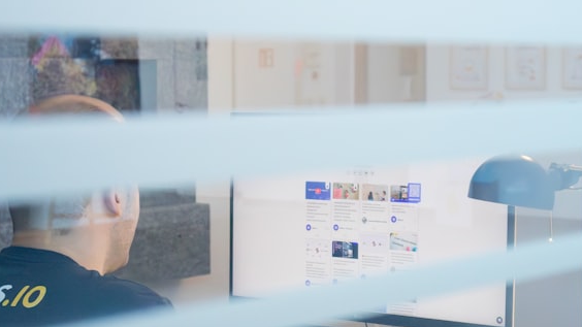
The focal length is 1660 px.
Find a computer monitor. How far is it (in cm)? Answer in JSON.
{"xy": [372, 238], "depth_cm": 307.9}
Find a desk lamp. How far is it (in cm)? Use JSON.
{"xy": [540, 196], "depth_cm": 258.0}
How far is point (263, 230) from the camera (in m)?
3.229
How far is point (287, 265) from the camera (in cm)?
320.6
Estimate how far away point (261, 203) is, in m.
3.226
